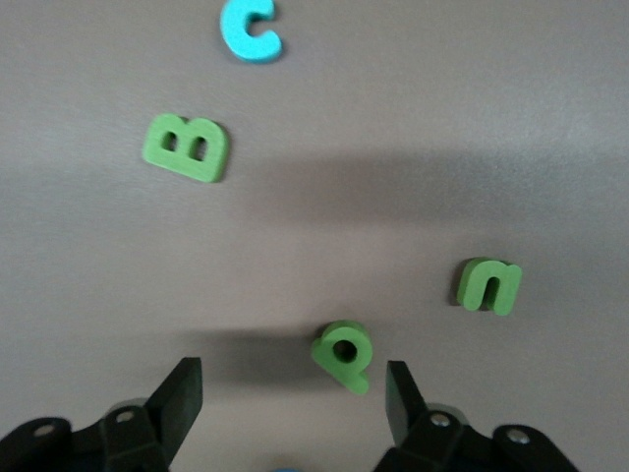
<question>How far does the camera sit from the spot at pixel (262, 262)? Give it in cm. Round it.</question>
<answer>17 cm.</answer>
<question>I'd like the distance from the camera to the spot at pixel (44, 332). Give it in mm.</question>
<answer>173 mm.</answer>
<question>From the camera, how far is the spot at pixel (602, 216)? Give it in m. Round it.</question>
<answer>0.17 m.</answer>
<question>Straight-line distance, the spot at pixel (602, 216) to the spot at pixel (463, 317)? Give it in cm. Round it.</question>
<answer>8 cm.</answer>
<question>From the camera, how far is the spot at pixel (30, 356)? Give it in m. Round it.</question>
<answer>0.17 m.</answer>
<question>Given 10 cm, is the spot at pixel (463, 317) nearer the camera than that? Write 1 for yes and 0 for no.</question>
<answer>0</answer>
